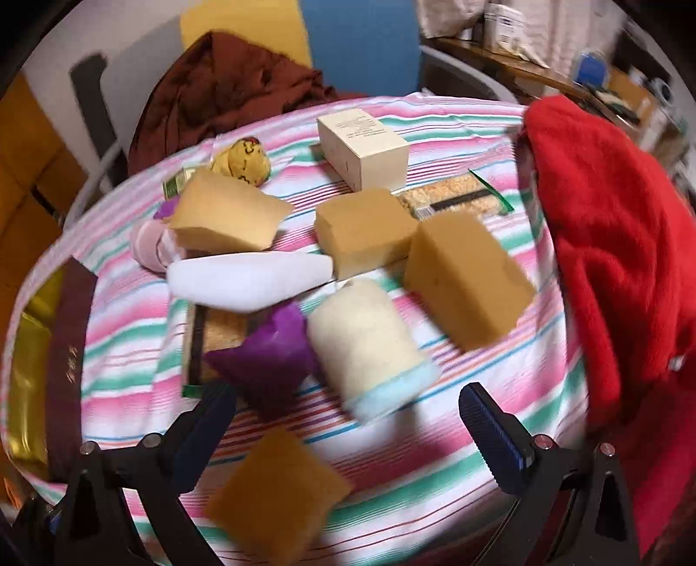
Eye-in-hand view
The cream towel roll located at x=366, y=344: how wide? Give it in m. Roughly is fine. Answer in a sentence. The true width of the cream towel roll located at x=366, y=344 is 0.05 m.
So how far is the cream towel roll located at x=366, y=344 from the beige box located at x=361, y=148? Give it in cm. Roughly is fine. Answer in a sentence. The segment joining the cream towel roll located at x=366, y=344 and the beige box located at x=361, y=148 has a length of 15 cm.
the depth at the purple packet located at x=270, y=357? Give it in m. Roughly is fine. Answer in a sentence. The depth of the purple packet located at x=270, y=357 is 0.13 m.
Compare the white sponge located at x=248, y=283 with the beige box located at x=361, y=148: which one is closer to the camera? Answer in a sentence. Depth-wise, of the white sponge located at x=248, y=283 and the beige box located at x=361, y=148, the nearer is the white sponge.
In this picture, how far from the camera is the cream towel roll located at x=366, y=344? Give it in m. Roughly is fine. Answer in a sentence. From the lens, the cream towel roll located at x=366, y=344 is about 0.12 m away.
